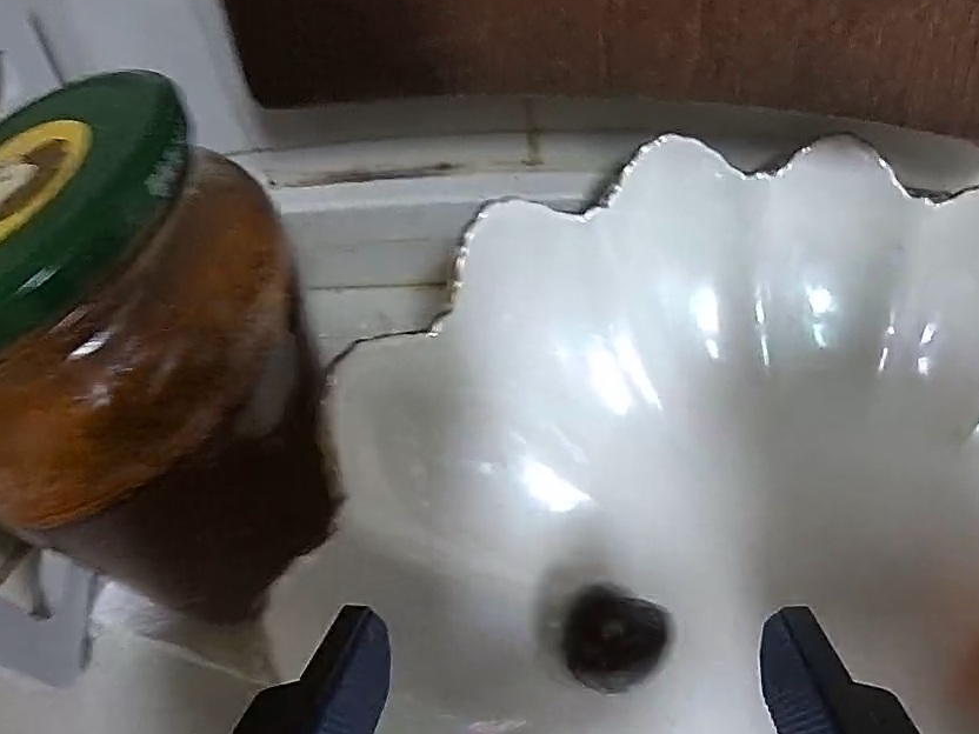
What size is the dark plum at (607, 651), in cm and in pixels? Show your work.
Real size ≈ 2.7 cm
Opposite edges: (591, 688), (632, 595)
Size in pixels = √((632 − 591)² + (688 − 595)²) = 102 px
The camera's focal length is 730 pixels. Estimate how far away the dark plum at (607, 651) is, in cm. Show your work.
Distance = focal length × real size ÷ size in pixels = 730 × 2.7 ÷ 102 = 19.3 cm
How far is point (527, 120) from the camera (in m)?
0.232
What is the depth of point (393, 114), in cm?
22.9
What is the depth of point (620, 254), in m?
0.214
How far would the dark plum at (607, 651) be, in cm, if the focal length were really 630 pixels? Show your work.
Distance = focal length × real size ÷ size in pixels = 630 × 2.7 ÷ 102 = 16.7 cm
